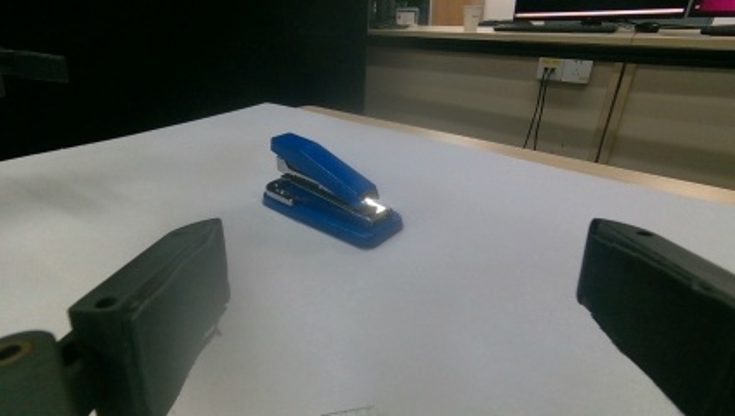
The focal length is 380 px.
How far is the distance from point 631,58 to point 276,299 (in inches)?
55.18

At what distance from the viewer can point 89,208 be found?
0.348 meters

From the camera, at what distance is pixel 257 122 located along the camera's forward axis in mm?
605

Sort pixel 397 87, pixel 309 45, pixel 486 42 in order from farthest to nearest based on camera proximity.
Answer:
pixel 397 87 > pixel 486 42 > pixel 309 45

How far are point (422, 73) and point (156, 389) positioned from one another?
5.654ft

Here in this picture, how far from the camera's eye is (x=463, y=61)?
1524 mm

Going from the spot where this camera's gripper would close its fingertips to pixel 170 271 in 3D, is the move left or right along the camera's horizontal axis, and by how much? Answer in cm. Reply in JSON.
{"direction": "left", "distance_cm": 4.5}

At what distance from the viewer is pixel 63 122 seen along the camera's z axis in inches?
29.40

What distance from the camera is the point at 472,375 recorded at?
185 mm

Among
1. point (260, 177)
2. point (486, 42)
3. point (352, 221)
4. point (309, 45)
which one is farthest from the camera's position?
point (486, 42)

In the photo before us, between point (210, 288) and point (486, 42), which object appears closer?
point (210, 288)

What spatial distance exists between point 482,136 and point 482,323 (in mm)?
1492

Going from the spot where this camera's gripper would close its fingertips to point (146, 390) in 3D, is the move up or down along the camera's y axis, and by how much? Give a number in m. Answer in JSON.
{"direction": "down", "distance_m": 0.023}

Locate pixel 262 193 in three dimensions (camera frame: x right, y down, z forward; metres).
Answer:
(-0.103, -0.014, 0.372)

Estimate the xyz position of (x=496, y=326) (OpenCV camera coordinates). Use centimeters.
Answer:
(7.3, 6.8, 21.3)

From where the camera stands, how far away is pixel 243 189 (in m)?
0.381

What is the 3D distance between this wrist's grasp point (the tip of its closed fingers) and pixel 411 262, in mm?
161

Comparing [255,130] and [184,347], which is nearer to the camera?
[184,347]

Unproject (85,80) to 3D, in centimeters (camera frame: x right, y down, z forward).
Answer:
(-57.1, -25.8, 76.0)

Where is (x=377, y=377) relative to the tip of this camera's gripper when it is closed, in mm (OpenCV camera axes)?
(-4, 77, 72)

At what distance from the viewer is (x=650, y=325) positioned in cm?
6.5

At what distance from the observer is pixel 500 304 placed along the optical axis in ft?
0.751

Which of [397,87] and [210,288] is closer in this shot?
[210,288]

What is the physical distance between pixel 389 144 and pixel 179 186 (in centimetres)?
25.5

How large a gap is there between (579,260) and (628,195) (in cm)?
14.3

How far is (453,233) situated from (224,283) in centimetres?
23.7

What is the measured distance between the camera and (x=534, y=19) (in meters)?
1.691
